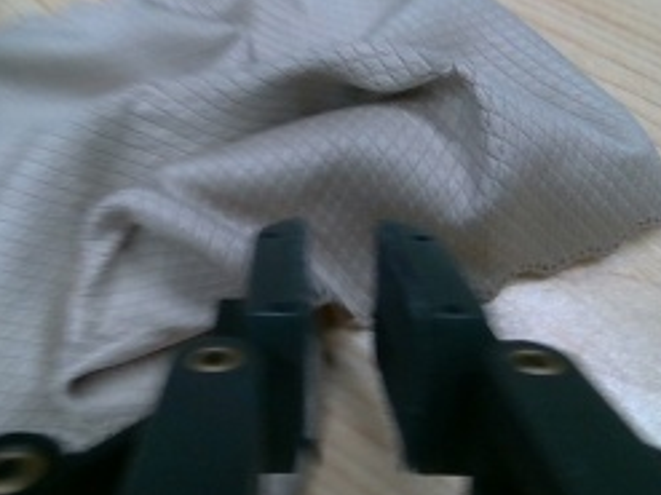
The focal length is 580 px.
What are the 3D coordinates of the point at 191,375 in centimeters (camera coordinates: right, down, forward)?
(-1.6, 1.5, 6.6)

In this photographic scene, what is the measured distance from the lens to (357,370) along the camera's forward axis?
119 mm

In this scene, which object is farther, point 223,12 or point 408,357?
point 223,12

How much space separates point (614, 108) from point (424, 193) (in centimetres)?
5.5

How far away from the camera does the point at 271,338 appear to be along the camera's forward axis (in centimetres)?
7.4

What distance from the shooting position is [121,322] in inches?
4.59

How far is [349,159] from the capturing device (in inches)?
4.44

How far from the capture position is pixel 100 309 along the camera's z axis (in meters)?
0.118

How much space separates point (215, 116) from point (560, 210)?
7.6 cm

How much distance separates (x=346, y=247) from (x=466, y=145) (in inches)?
1.29

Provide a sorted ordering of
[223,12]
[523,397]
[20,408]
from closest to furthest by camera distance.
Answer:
[523,397], [20,408], [223,12]

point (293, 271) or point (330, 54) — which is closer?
point (293, 271)

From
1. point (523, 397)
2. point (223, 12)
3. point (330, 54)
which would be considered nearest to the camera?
point (523, 397)

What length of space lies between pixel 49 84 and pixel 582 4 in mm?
148

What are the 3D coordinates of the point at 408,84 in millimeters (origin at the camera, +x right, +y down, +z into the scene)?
(17, -36, 128)

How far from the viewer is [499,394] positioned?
0.069 m

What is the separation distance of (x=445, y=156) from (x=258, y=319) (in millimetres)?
62

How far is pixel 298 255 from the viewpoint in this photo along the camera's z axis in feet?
0.292

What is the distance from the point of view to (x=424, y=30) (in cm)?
14.9

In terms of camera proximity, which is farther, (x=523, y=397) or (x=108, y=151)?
(x=108, y=151)

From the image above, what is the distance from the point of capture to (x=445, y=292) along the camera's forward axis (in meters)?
0.079

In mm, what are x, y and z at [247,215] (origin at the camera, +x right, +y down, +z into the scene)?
(-17, -6, 116)

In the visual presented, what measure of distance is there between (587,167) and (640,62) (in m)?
0.063
